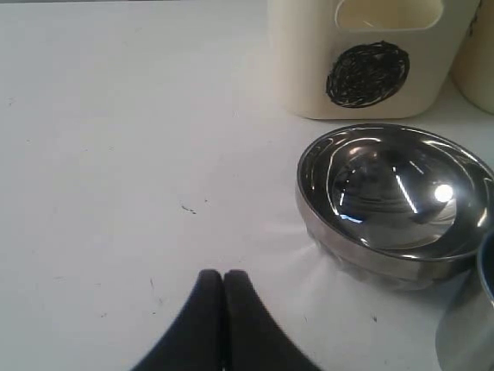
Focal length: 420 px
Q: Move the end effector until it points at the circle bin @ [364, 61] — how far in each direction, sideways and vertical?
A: In its own frame, the gripper should go toward the circle bin @ [364, 61] by 117 millimetres right and 46 millimetres up.
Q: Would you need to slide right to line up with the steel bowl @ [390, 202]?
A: yes
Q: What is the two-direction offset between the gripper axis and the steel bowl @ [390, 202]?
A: Aligning the claw with the steel bowl @ [390, 202] in the end effector's frame takes 106 millimetres right and 29 millimetres down.
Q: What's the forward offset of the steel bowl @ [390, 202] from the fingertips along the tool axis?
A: The axial distance from the jaws to the steel bowl @ [390, 202] is 142 millimetres.
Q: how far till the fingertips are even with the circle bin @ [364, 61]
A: The forward offset of the circle bin @ [364, 61] from the gripper's fingertips along the tool axis is 258 millimetres.
